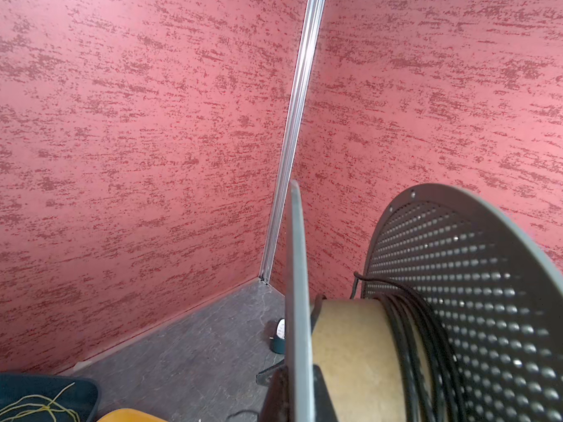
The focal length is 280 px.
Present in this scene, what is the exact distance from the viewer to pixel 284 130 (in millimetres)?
943

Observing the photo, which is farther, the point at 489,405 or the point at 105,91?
the point at 105,91

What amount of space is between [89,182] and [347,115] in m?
0.66

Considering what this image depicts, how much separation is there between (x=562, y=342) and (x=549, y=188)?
0.69 m

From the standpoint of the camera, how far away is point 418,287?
0.431 feet

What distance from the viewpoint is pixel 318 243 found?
966 mm

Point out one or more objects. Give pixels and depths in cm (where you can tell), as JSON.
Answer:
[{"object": "yellow-green wire", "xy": [49, 407]}, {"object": "dark blue tray", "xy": [30, 380], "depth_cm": 58.4}, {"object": "cable", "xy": [420, 363]}]

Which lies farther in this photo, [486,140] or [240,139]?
[240,139]

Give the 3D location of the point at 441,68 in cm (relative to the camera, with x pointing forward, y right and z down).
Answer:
(64.7, 37.6, -31.0)

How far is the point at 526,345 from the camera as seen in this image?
7.1 cm

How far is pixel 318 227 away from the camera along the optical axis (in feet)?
3.12

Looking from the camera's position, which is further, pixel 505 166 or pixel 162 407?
pixel 162 407

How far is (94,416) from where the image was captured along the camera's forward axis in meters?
0.55

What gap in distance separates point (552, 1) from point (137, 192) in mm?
902

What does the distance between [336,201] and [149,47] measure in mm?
602

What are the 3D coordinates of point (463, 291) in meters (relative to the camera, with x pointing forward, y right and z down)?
(0.099, 0.068, 0.028)

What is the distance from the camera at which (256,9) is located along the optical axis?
700 millimetres

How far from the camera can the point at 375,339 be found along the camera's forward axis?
110mm
